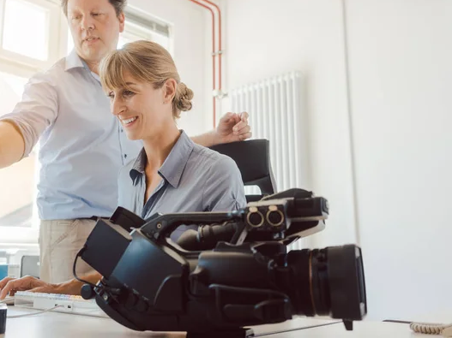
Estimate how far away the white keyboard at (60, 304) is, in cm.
94.0
